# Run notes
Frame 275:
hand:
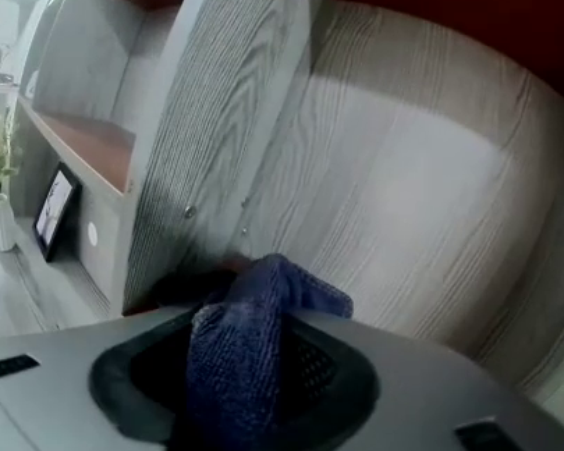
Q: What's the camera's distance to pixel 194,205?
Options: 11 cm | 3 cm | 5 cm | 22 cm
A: 11 cm
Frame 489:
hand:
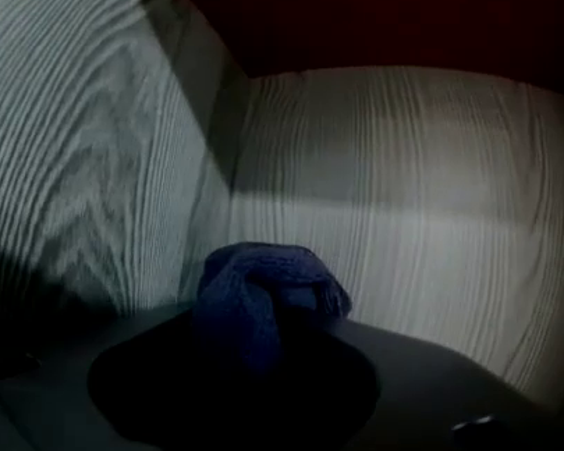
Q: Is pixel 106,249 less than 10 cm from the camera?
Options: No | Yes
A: Yes
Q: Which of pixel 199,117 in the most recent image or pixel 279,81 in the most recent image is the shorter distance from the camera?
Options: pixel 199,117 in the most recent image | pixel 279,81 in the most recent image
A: pixel 199,117 in the most recent image
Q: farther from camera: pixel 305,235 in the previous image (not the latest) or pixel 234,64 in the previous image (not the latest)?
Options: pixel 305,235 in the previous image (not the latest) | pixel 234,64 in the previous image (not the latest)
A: pixel 305,235 in the previous image (not the latest)
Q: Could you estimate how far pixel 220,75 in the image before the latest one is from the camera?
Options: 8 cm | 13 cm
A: 8 cm
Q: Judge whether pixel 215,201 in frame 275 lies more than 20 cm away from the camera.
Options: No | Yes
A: No
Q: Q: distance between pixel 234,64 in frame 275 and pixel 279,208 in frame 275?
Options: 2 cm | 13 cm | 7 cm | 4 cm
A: 13 cm
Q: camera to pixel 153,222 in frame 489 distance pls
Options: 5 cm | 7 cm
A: 7 cm
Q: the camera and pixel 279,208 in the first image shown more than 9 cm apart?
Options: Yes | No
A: Yes
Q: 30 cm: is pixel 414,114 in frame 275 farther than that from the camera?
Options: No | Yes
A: No
